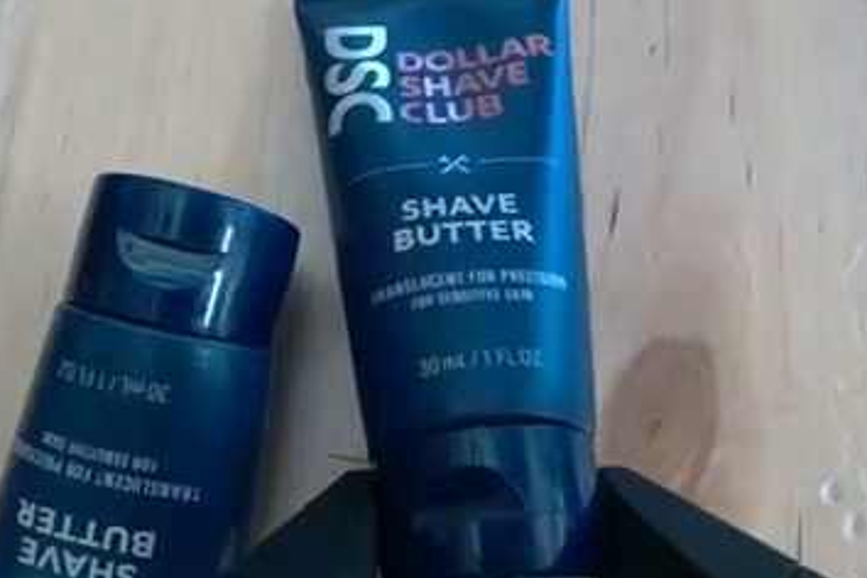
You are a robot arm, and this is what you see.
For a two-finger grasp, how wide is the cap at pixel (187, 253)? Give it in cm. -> Roughly 2 cm
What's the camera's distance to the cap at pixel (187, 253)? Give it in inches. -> Roughly 4 in
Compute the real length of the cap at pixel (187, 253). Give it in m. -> Roughly 0.03 m
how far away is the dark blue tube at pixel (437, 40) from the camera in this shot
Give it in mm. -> Roughly 118 mm
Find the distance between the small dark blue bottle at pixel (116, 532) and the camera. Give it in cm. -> Roughly 10 cm
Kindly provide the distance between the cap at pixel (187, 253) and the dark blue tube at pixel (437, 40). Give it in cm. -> Roughly 5 cm
